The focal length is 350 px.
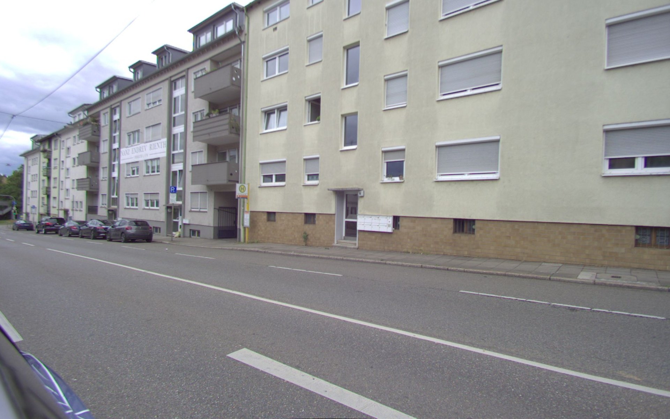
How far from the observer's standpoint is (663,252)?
8918 mm

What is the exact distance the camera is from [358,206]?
15045mm

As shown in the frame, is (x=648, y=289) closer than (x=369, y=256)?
Yes

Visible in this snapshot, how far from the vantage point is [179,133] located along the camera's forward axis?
85.8 feet

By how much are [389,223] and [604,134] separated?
7.27 m

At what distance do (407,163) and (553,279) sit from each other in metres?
6.55

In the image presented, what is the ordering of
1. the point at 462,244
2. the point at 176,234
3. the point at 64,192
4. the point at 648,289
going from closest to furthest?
the point at 648,289 < the point at 462,244 < the point at 176,234 < the point at 64,192

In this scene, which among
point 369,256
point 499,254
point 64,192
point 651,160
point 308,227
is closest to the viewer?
point 651,160

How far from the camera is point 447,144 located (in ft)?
41.3

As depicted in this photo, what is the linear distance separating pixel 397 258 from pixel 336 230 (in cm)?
403

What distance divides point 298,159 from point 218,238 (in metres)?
8.98

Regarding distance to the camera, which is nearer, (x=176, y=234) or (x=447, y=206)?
(x=447, y=206)

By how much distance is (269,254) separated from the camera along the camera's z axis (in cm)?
1542

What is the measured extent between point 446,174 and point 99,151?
40274mm

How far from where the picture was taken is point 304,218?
17.3 m

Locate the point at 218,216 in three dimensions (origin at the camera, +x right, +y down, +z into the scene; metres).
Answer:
(-7.34, 0.51, 22.91)

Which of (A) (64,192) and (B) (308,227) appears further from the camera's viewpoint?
(A) (64,192)

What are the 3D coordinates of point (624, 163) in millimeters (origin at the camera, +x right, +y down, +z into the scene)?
(8186, -1208, 9677)

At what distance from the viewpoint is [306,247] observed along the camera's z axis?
17.0 meters

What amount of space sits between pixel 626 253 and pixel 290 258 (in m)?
10.6

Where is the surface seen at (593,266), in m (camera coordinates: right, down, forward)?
(7.33, 1.57, 9.66)

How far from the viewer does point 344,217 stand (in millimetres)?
16065

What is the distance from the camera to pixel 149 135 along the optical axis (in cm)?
2941
